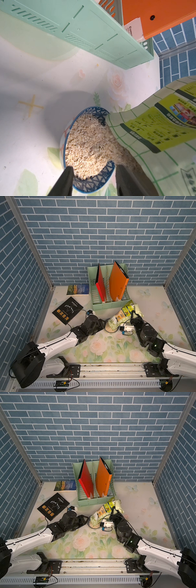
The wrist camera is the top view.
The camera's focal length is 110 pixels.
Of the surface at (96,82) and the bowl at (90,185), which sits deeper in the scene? surface at (96,82)
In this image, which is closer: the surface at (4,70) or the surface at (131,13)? surface at (4,70)
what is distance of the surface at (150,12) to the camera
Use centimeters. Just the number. 22.7
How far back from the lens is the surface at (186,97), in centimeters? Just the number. 15.7
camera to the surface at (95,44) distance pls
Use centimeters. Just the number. 23.2
